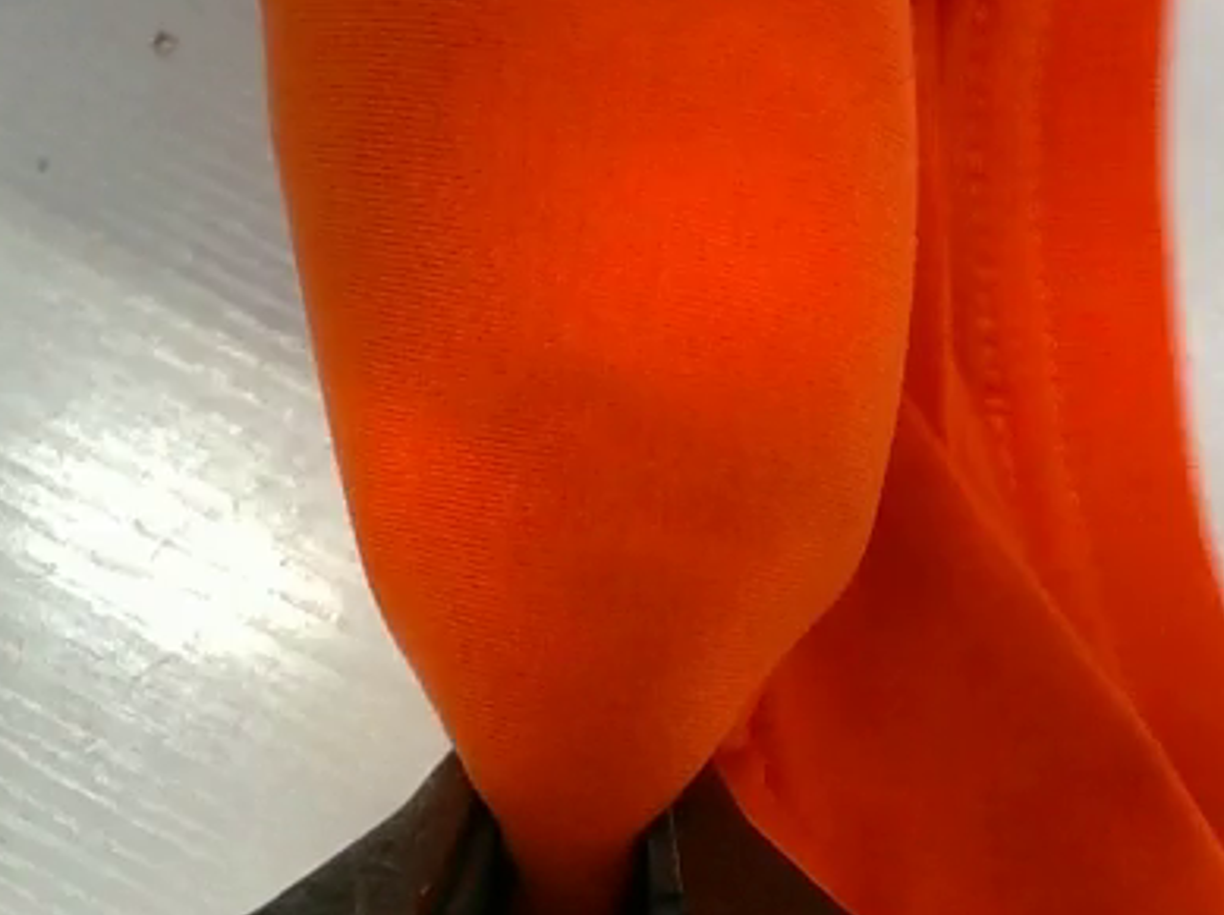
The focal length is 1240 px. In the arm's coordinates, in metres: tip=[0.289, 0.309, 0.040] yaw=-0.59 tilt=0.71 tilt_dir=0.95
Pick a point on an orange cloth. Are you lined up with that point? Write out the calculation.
Orange cloth: at (722, 161)
Going straight down, the gripper lands at: (588, 735)
Error right in the picture: about 0.012 m
Error up in the picture: about 0.059 m
Picture right, in the arm's axes = (cos(yaw), sin(yaw)) = (cos(-0.59), sin(-0.59)) = (0.831, -0.556)
Picture up, in the arm's axes = (-sin(yaw), cos(yaw)) = (0.556, 0.831)
Move = error right * picture right + error up * picture up = 0.012 * (0.831, -0.556) + 0.059 * (0.556, 0.831) = (0.043, 0.042) m
Goal = tip + move = (0.289, 0.309) + (0.043, 0.042) = (0.332, 0.351) m
Distance to move = sqrt(0.043^2 + 0.042^2) = 0.060 m
Lined up (within 0.02 m)? 0.060 >= 0.02, so no
